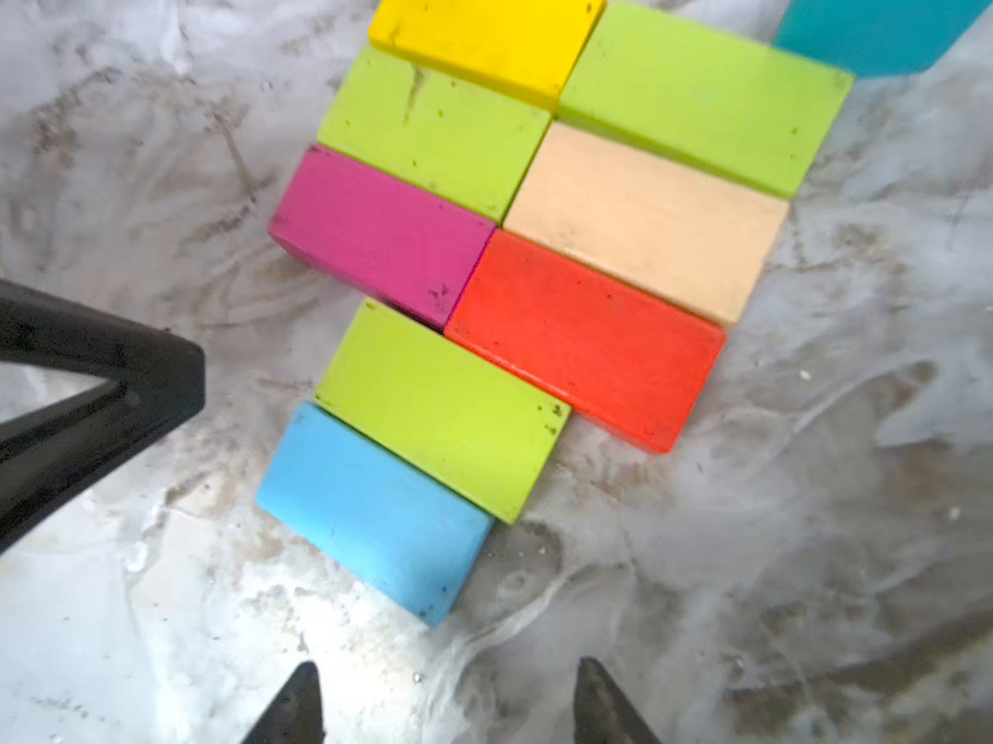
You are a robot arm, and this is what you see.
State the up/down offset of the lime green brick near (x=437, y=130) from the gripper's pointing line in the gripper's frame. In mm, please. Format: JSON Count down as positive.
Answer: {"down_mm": -90}
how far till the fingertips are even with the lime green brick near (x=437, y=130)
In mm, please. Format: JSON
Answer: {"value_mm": 86}
